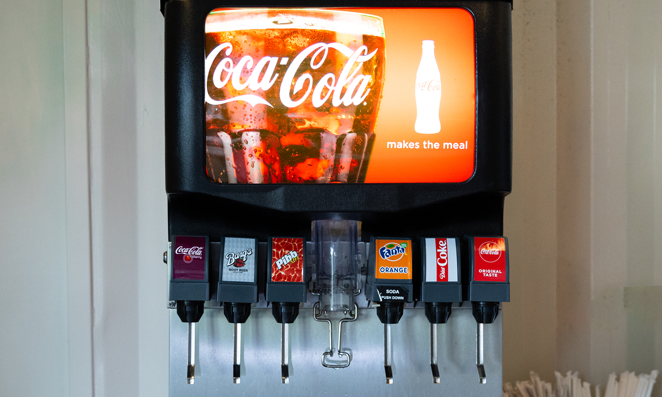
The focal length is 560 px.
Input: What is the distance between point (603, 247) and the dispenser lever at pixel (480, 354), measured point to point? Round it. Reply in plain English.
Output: Estimated: 0.48 m.
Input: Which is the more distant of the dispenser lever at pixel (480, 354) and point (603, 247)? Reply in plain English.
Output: My answer is point (603, 247).
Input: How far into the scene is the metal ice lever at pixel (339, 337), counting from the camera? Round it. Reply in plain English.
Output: Depth: 0.91 m.
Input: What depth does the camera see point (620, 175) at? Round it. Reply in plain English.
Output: The depth is 1.20 m.
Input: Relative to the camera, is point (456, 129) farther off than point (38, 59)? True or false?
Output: False.
